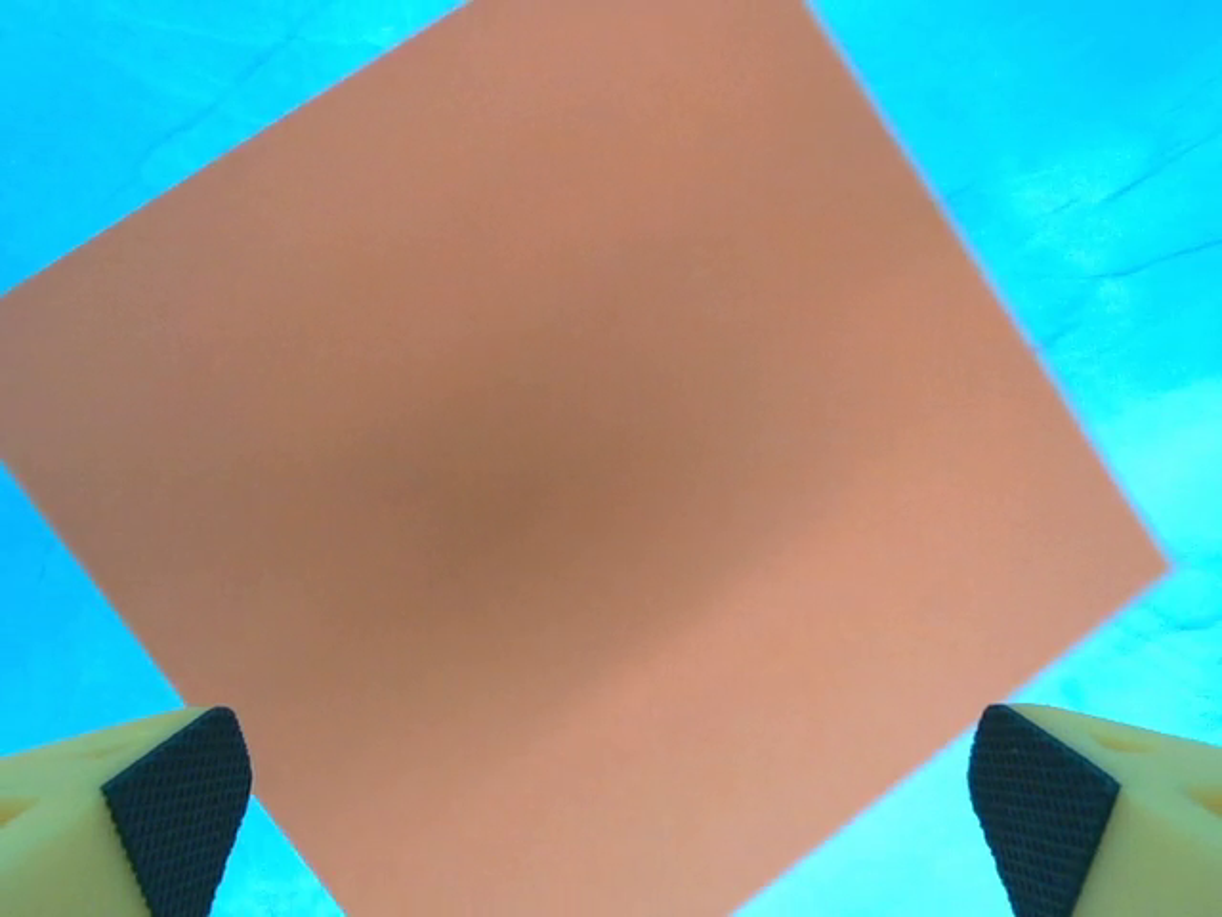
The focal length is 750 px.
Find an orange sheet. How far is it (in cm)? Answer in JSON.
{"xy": [558, 430], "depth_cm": 15.5}
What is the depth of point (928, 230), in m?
0.16
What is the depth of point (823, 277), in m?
0.16
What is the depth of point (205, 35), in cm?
14.7
